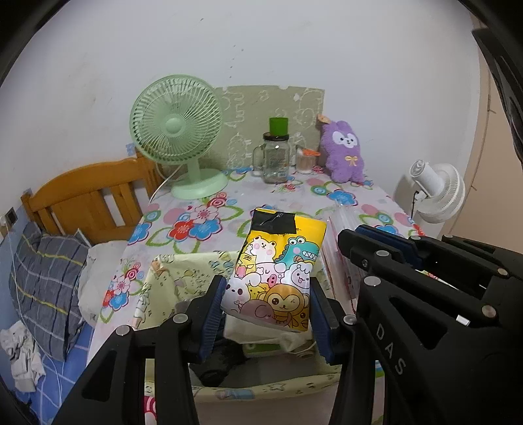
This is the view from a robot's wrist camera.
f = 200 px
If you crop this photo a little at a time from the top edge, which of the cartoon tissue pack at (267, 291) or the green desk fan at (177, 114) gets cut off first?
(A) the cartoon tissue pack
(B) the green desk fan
(B) the green desk fan
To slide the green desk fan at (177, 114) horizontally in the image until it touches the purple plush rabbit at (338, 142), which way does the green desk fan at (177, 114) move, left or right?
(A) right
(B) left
(A) right
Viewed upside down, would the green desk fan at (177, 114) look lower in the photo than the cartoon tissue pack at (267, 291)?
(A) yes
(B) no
(A) yes
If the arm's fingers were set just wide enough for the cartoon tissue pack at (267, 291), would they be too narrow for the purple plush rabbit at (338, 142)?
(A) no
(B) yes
(B) yes
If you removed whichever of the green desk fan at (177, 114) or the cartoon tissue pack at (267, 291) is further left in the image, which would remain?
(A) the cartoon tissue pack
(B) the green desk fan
(A) the cartoon tissue pack
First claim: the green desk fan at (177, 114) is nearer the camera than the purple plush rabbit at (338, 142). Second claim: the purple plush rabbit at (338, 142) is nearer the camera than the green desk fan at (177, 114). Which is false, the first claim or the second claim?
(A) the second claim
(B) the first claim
(A) the second claim
